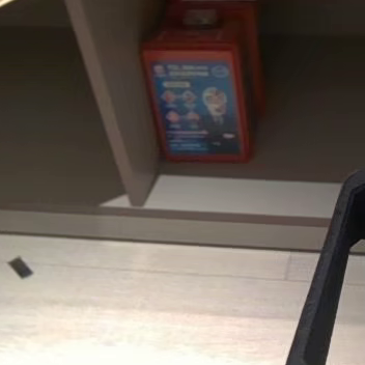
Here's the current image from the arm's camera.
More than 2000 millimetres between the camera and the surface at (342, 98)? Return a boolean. false
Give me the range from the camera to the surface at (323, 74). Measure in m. About 1.171 metres from the camera.
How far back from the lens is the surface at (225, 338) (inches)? Estimated at 35.2 inches.
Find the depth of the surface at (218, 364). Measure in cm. Approximately 86.6 centimetres.
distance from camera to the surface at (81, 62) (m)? The surface at (81, 62) sits about 1.317 metres away.
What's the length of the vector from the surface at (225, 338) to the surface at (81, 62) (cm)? 64.4 centimetres
